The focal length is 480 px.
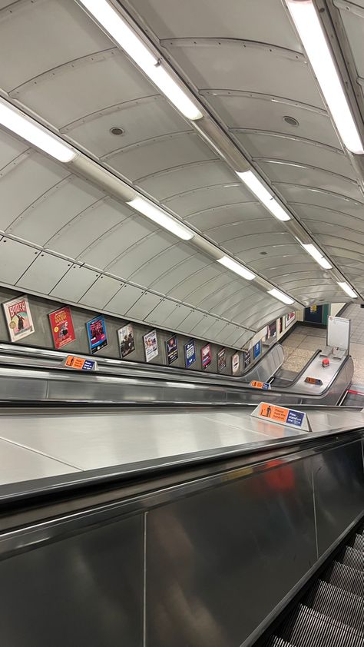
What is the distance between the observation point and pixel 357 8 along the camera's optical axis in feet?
11.0

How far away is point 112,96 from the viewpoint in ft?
17.5

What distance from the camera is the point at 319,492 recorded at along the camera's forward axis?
3.63 metres

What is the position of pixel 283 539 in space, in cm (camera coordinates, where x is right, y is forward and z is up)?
(61, 287, -130)

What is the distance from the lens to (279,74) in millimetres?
4512

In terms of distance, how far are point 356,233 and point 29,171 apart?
5986mm

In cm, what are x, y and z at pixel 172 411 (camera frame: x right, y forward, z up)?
(-10, 475, -88)

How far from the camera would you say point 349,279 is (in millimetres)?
14055

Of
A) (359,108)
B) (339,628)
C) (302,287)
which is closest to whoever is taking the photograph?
(339,628)

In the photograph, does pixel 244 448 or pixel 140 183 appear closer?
pixel 244 448

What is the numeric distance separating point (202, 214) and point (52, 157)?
335 centimetres

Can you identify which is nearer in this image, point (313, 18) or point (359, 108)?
point (313, 18)

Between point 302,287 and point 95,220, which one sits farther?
point 302,287

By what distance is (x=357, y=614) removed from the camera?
279cm

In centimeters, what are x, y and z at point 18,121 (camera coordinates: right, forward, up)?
(-183, 531, 226)

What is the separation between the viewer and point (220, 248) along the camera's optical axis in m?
11.2

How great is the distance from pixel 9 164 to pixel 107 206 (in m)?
2.09

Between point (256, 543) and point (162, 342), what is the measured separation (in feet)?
40.8

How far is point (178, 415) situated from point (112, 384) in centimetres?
266

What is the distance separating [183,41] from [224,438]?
3.56m

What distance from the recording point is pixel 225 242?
35.6ft

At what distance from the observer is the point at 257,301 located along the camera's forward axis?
17.4m

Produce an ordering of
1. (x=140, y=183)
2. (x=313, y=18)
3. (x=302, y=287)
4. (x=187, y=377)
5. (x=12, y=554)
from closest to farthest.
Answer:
(x=12, y=554) → (x=313, y=18) → (x=140, y=183) → (x=187, y=377) → (x=302, y=287)
